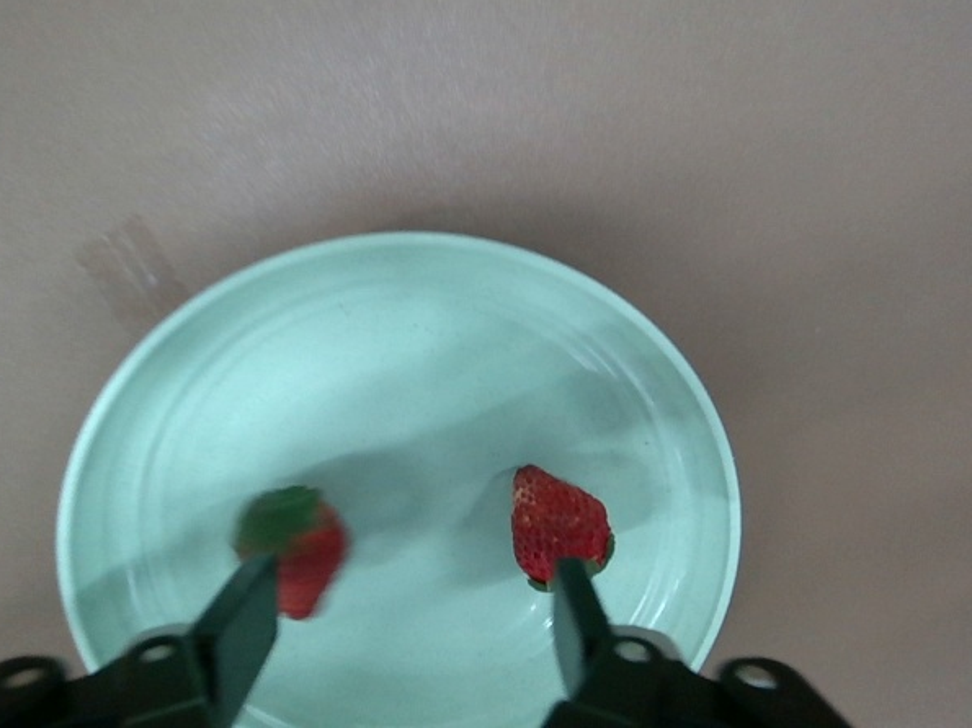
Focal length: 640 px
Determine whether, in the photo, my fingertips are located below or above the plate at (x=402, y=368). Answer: below
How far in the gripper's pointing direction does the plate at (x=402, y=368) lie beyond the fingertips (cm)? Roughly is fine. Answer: 3 cm
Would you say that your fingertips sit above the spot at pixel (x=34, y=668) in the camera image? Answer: yes
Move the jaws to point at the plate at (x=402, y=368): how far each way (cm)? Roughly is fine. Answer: 1 cm left and 5 cm up
